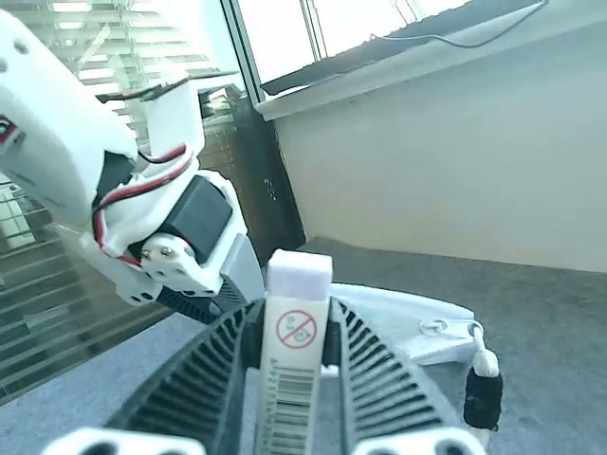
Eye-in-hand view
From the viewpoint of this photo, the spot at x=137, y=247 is 7 inches away.
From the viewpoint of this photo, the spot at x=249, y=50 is 29 inches away.
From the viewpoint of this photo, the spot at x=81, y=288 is 25 inches away.
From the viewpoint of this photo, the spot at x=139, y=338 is 24 inches away.
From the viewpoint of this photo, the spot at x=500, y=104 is 18 inches away.
